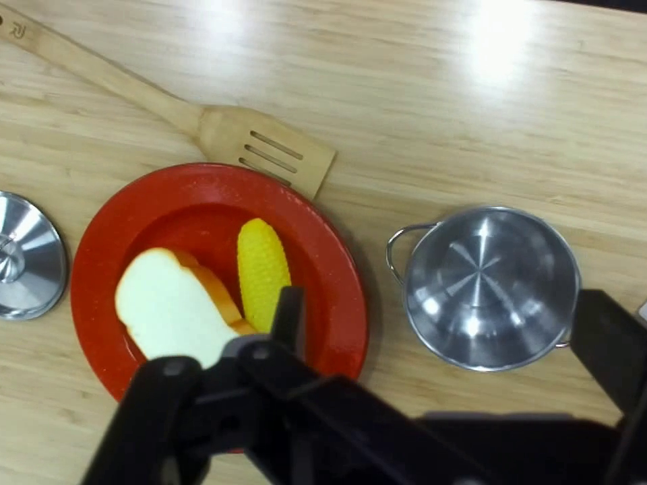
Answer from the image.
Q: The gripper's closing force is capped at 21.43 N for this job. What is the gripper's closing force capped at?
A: The closing force is capped at 21.43 N.
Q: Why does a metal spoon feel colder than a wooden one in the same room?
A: Metal conducts heat away from your hand faster than wood does, so it feels colder.
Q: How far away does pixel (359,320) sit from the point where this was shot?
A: 40.4 cm
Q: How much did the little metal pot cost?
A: The photo gives no sign of what the pot cost, so I can't tell.
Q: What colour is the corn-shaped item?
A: The corn-shaped item is yellow.
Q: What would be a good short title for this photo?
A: Toy kitchen scene with robot gripper
